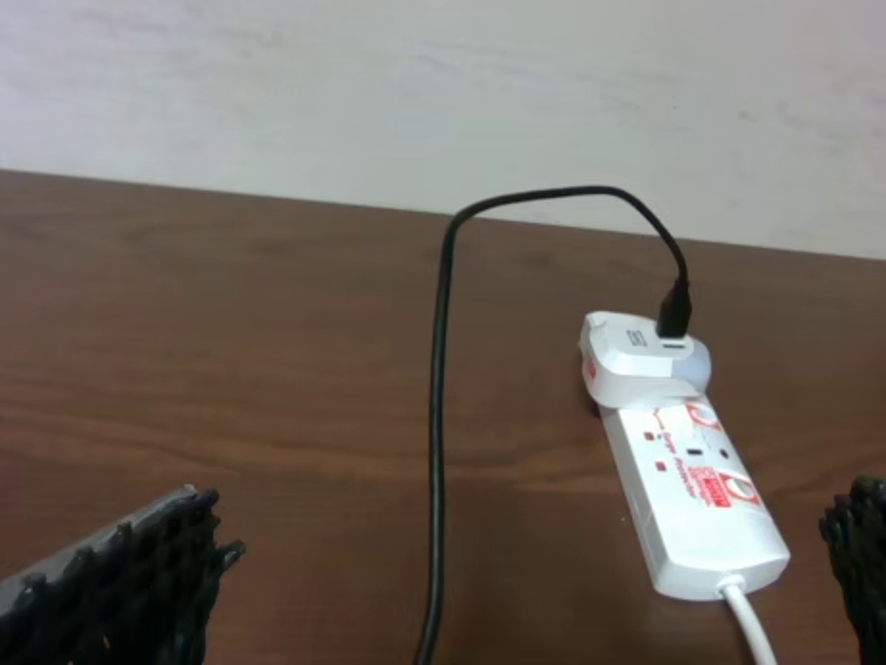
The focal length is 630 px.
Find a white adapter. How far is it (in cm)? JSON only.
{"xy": [715, 550], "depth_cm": 27.6}
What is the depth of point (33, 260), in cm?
45.4
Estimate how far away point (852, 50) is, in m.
0.572
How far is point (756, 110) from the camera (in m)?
0.595
